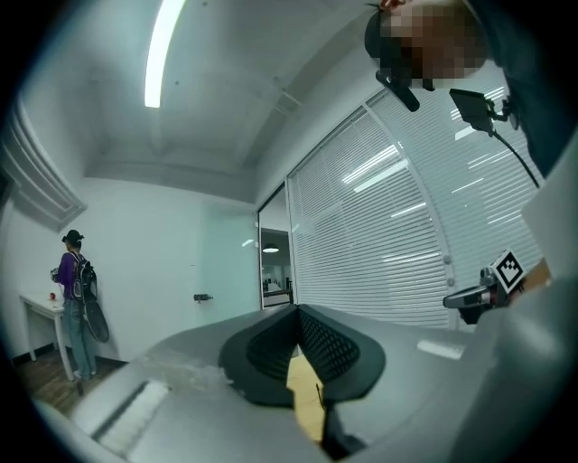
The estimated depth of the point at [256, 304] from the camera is 68.6 in.
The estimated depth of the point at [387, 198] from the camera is 26.0 in.
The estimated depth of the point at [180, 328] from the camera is 44.5 in.
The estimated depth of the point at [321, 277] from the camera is 38.9 in.
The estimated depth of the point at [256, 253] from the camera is 77.9 in.
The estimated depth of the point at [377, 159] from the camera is 28.0 in.
